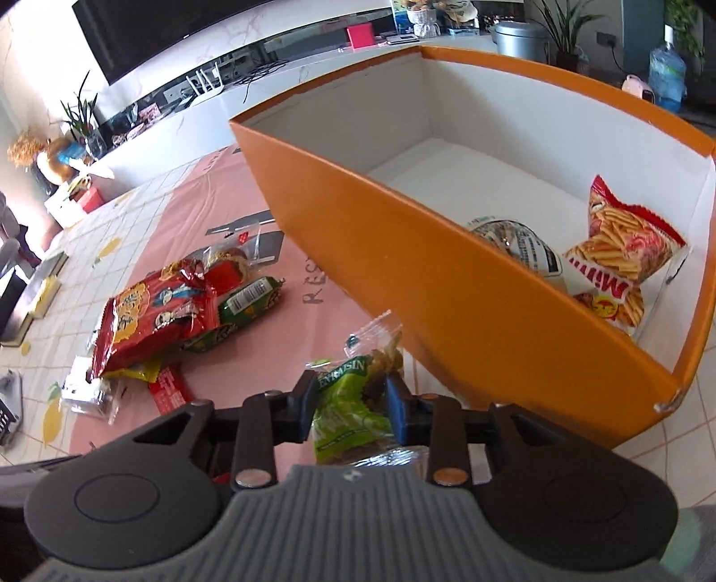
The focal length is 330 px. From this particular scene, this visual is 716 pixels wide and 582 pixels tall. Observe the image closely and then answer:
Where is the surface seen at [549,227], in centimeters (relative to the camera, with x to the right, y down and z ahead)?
(15.7, -5.9, 23.2)

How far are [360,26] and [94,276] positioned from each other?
1627mm

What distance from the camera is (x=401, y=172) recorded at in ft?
1.032

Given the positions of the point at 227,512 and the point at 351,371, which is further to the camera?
the point at 351,371

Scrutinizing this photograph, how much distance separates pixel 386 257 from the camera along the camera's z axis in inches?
5.46

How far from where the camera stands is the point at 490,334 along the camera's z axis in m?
0.105

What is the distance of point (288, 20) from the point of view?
1.249m

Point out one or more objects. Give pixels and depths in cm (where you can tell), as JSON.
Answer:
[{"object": "clear grey packet", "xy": [515, 242]}, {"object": "orange box", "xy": [425, 278], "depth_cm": 12.0}, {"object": "green raisin bag", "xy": [349, 403], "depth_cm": 12.6}]

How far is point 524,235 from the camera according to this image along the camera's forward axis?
0.159 meters

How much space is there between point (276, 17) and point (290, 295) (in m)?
1.777

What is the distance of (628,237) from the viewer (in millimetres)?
142

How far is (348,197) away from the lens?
131mm

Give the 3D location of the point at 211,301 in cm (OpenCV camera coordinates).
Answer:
(-10.1, 0.1, 22.3)

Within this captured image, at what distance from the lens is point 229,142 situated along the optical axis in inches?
61.06

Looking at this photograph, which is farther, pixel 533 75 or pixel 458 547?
pixel 533 75

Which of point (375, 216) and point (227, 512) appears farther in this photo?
point (375, 216)

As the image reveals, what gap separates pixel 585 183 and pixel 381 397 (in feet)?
0.827

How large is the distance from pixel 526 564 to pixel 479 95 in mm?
335
